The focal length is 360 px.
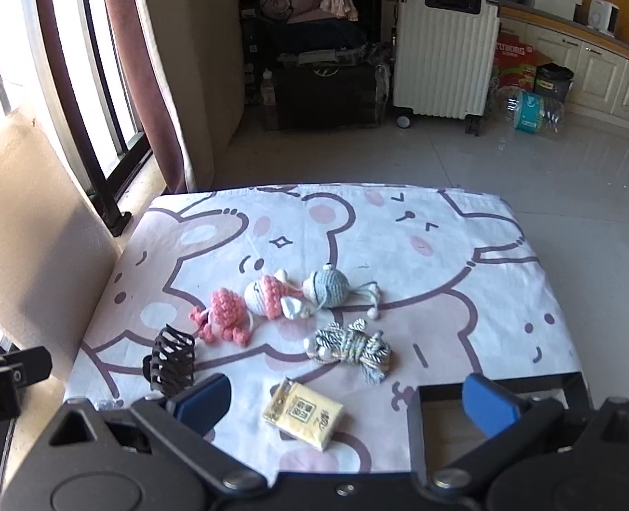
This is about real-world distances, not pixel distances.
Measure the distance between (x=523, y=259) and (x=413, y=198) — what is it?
219 mm

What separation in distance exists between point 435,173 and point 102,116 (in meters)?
0.909

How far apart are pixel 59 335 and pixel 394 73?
1.201 m

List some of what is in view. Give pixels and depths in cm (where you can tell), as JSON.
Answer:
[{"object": "grey-and-white striped rope toy", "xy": [354, 348]}, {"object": "yellow tissue packet", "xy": [305, 414], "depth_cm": 33.6}]

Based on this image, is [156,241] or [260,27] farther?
[260,27]

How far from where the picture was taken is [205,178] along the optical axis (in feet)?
2.769

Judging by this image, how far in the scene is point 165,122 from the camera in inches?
25.17

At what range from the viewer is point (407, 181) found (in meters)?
0.968

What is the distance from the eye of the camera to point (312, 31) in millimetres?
1025

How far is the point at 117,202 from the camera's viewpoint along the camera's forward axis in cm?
81.7

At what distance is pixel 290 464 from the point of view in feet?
1.053

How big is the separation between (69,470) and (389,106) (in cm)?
136.5

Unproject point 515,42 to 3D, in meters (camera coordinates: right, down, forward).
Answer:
(0.824, -0.949, 1.166)

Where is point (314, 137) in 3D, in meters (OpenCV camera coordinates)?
(-0.005, -0.401, 1.175)

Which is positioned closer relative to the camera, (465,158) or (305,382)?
(305,382)

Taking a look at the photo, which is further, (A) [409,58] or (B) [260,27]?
(B) [260,27]

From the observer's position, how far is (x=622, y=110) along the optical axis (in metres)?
1.376

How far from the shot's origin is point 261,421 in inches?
14.06
